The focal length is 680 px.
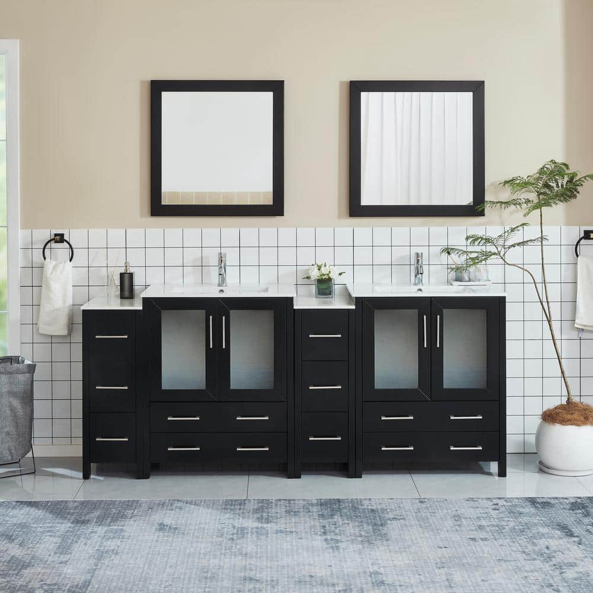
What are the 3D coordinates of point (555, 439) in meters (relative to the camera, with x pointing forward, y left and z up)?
(3.28, -1.25, -0.69)

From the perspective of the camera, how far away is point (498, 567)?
2.39m

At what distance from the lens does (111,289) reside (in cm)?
362

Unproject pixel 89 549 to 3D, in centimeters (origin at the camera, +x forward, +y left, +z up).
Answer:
(254, 77, -94)

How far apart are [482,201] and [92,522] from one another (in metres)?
2.45

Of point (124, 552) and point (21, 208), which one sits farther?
point (21, 208)

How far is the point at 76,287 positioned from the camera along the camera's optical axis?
3627 mm

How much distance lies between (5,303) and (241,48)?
1876 millimetres

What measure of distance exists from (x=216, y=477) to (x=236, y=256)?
1.14 m

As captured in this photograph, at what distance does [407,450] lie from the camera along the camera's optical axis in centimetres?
329

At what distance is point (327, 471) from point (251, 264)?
1.14 metres

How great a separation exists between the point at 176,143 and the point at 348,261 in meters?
1.10

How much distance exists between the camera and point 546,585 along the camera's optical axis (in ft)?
7.39

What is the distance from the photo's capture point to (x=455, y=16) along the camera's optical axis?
3.56 meters

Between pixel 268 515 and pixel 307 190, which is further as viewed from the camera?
pixel 307 190

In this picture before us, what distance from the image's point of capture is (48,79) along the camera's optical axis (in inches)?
139

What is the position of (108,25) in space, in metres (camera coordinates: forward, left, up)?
(3.53, 0.97, 1.40)

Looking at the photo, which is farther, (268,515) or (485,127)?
(485,127)

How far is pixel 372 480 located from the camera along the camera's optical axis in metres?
3.28

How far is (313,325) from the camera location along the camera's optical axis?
3248mm

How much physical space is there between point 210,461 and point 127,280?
3.31 ft
